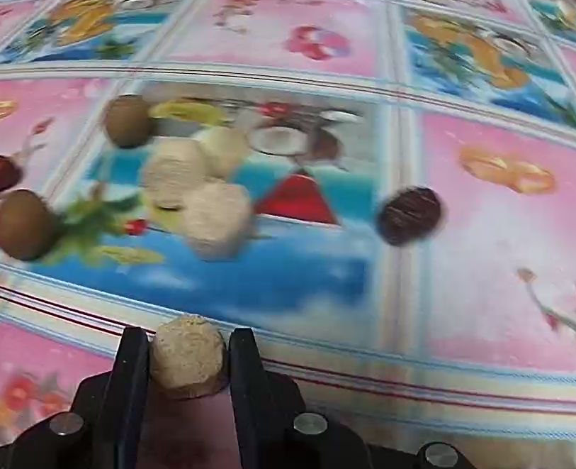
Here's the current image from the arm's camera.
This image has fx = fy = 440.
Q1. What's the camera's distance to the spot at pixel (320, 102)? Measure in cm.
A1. 20.9

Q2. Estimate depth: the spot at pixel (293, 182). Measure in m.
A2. 0.175

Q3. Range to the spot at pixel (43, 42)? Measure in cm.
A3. 25.8

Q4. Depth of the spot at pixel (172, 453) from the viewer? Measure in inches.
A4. 4.3

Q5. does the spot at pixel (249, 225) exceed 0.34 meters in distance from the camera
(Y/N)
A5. N

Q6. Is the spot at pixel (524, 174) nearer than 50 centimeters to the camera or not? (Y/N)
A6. Y

